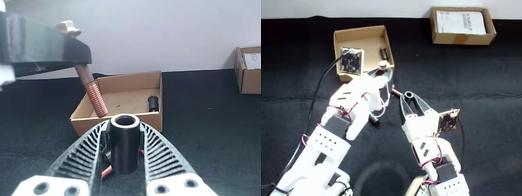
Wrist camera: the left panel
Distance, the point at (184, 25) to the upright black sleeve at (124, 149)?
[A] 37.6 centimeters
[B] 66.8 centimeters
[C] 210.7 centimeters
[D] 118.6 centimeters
A
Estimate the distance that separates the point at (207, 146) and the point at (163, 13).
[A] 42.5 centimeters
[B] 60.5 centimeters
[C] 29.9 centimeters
C
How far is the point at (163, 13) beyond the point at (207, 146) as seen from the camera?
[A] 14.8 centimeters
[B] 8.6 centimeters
A
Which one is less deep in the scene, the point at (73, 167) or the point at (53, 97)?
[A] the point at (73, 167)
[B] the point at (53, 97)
A
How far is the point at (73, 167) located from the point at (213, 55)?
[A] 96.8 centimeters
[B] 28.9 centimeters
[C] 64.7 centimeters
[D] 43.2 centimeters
D
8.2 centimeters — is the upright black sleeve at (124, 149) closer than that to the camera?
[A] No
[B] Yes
A
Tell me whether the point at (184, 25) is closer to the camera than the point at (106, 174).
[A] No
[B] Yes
A
